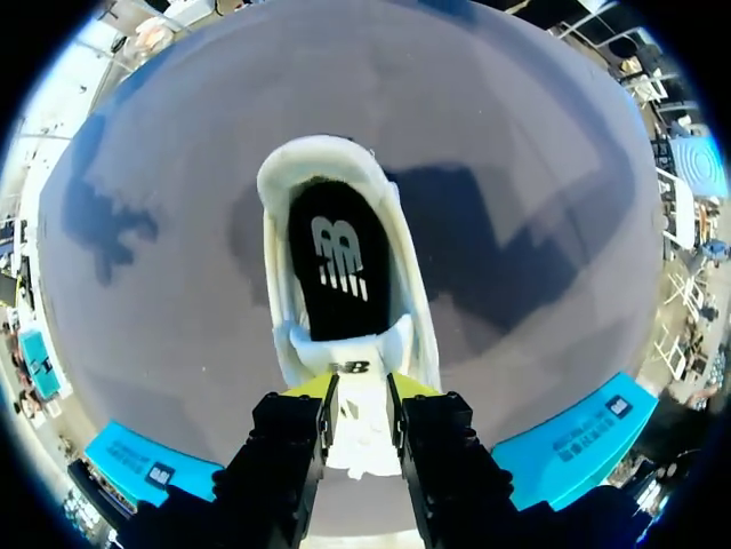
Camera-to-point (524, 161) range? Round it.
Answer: 7 inches or so.
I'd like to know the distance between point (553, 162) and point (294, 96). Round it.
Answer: About 11 inches apart.
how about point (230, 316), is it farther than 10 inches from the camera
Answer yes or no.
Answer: no
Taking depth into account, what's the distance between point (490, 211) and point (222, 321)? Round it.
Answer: Around 11 inches.
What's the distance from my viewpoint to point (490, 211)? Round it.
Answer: Around 7 inches.
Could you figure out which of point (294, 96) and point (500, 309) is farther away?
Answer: That's point (500, 309).
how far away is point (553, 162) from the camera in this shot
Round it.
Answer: It's roughly 7 inches from the lens.
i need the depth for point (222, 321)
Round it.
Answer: Approximately 8 inches.
